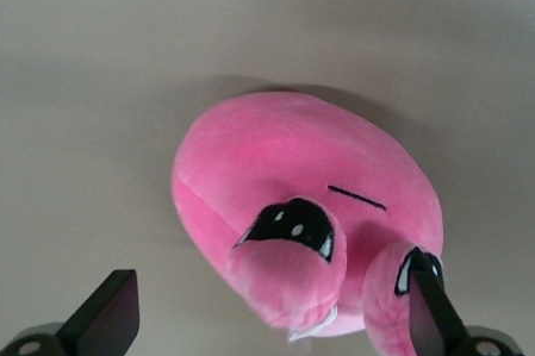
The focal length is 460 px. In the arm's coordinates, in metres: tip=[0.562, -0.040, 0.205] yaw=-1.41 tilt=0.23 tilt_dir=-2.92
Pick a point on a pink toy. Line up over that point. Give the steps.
Pink toy: pixel (305, 205)
Going straight down, the gripper lands at: (276, 248)
Gap right in the picture ≈ 0.012 m
Gap up in the picture ≈ 0.007 m
Picture right, in the arm's axes = (cos(yaw), sin(yaw)) = (cos(-1.41), sin(-1.41)) = (0.160, -0.987)
Picture up, in the arm's axes = (-sin(yaw), cos(yaw)) = (0.987, 0.160)
Move = gap right * picture right + gap up * picture up = 0.012 * (0.160, -0.987) + 0.007 * (0.987, 0.160) = (0.009, -0.011) m
New position = tip + move = (0.562, -0.040) + (0.009, -0.011) = (0.571, -0.051) m
Distance to move = sqrt(0.009^2 + (-0.011)^2) = 0.014 m
Lined up before moving (within 0.02 m)? 0.014 < 0.02, so yes
